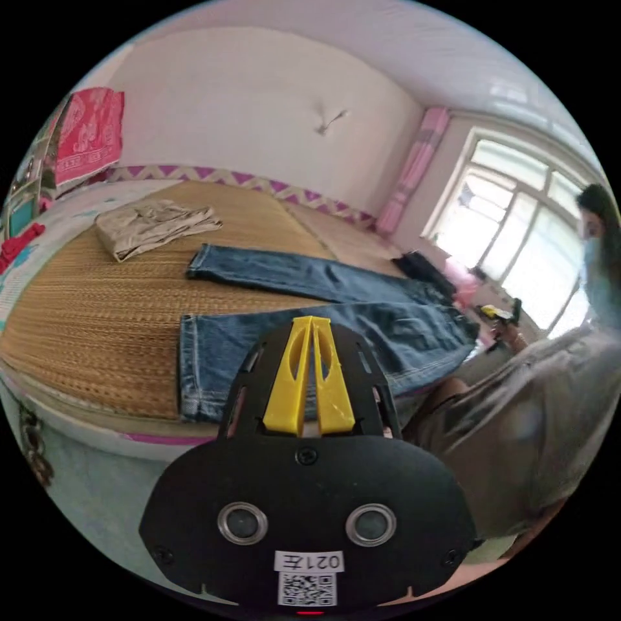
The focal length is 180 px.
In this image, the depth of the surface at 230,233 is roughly 65.5 centimeters.
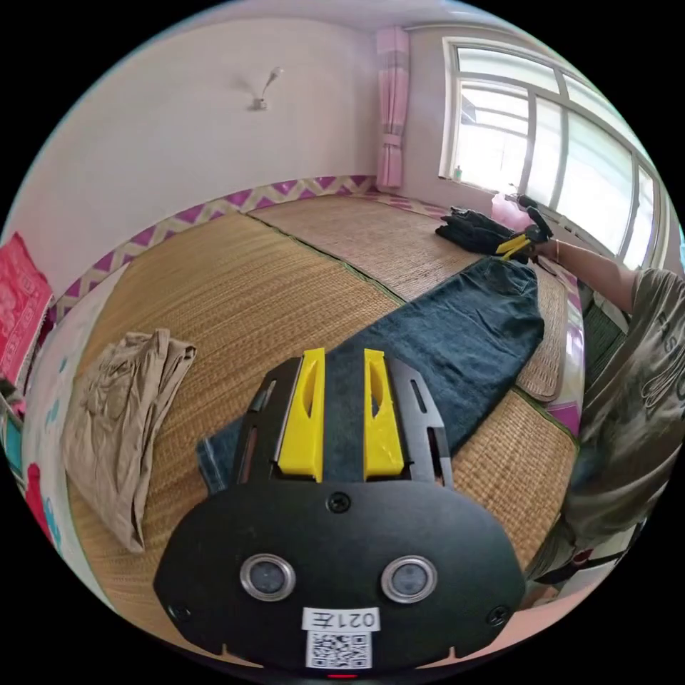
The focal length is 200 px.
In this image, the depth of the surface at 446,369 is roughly 34.5 centimeters.
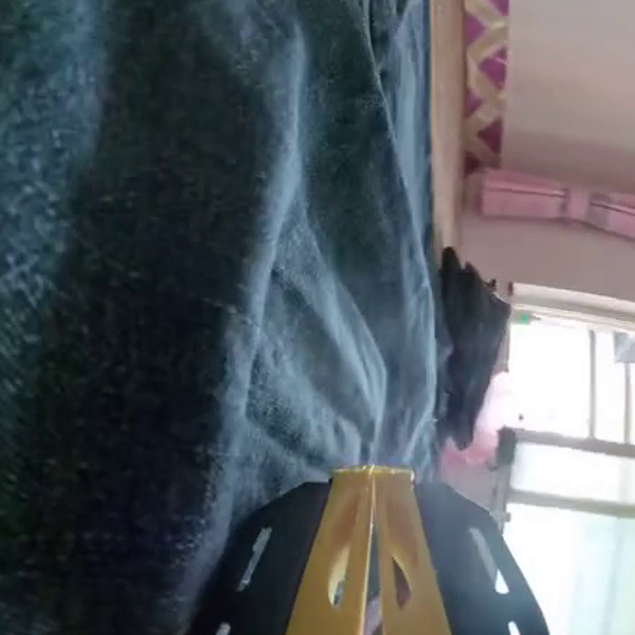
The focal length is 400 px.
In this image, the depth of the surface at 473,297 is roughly 100.3 centimeters.
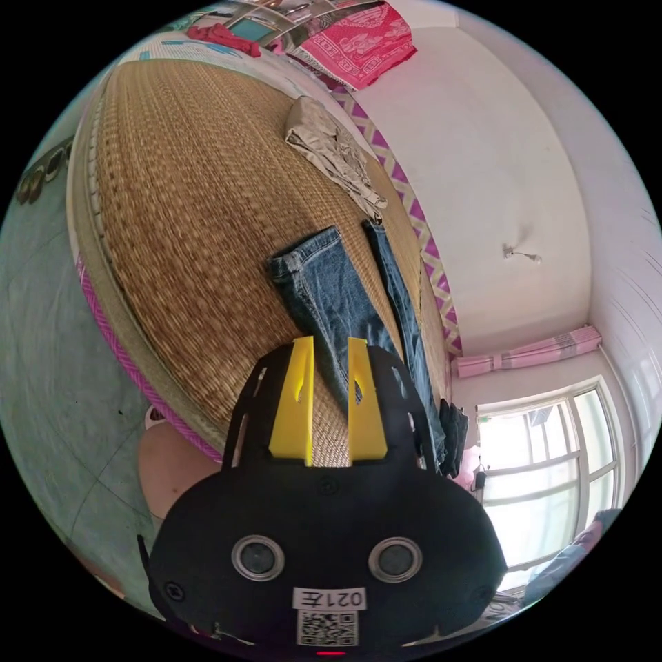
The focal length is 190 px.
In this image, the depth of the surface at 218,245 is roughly 16.3 centimeters.
